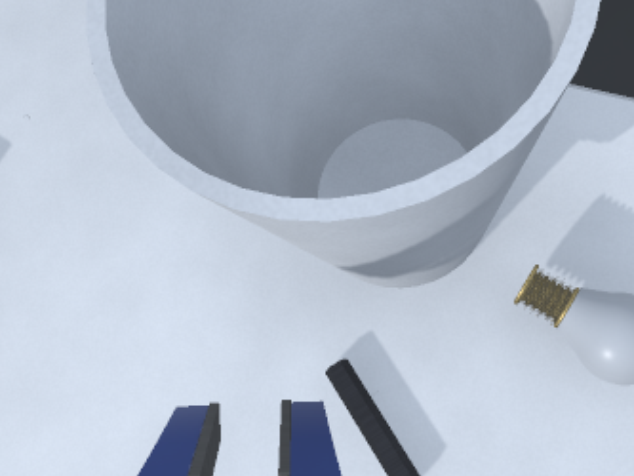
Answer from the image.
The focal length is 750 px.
How far is it from the bulb @ x=602, y=328 over to the cup @ x=347, y=35?
A) 2.0 inches B) 3.6 inches
B
From the camera, how far is the bulb @ x=602, y=328?
A) 15.1 inches B) 6.9 inches
B
Compute the depth of the cup @ x=347, y=35 in camera coordinates.
A) 9.9 inches B) 6.9 inches
B
How far is the surface at x=33, y=257 from the surface at x=296, y=99?
A) 0.5 inches B) 4.0 inches C) 1.1 inches D) 2.1 inches
B
